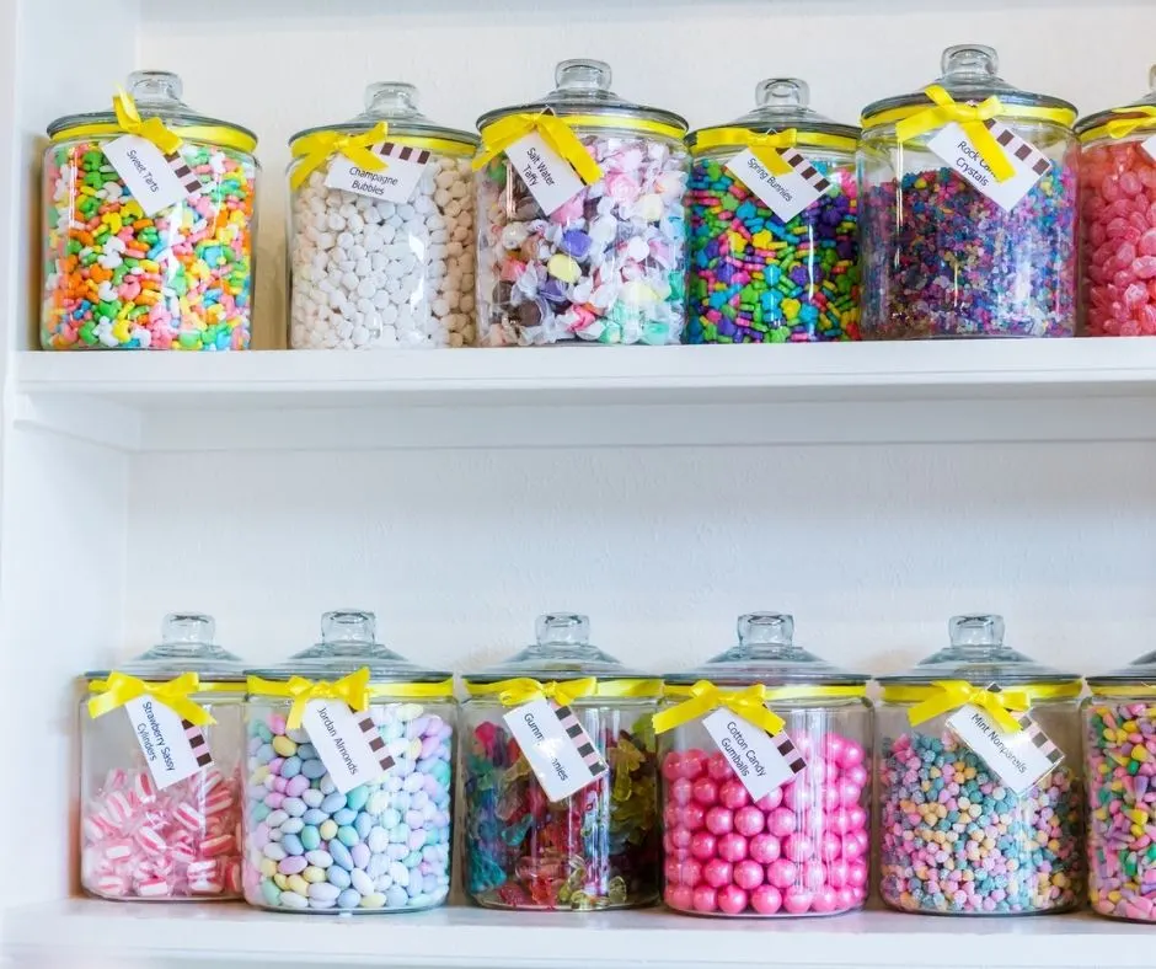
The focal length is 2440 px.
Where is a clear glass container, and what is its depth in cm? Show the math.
Location: (787, 819)
Endpoints: (755, 915), (792, 620)
Apparent size = sqrt((792 - 755)^2 + (915 - 620)^2) = 297 px
Physical size ≈ 24.2 cm
Distance = focal length * physical size / apparent size = 2440 * 24.2 / 297 = 198.8 cm
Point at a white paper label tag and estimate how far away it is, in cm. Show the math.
Location: (979, 167)
Endpoints: (931, 139), (1038, 180)
Apparent size = sqrt((1038 - 931)^2 + (180 - 139)^2) = 115 px
Physical size ≈ 9.1 cm
Distance = focal length * physical size / apparent size = 2440 * 9.1 / 115 = 193.1 cm
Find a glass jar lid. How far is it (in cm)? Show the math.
Location: (973, 89)
Endpoints: (867, 106), (1074, 106)
Apparent size = 1074 - 867 = 207 px
Physical size ≈ 16.9 cm
Distance = focal length * physical size / apparent size = 2440 * 16.9 / 207 = 199.2 cm
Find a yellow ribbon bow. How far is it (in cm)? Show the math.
Location: (156, 690)
Endpoints: (89, 688), (212, 715)
Apparent size = sqrt((212 - 89)^2 + (715 - 688)^2) = 126 px
Physical size ≈ 10.7 cm
Distance = focal length * physical size / apparent size = 2440 * 10.7 / 126 = 207.2 cm
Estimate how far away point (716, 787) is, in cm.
197.5
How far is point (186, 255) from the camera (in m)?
2.040
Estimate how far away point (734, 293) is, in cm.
200.3
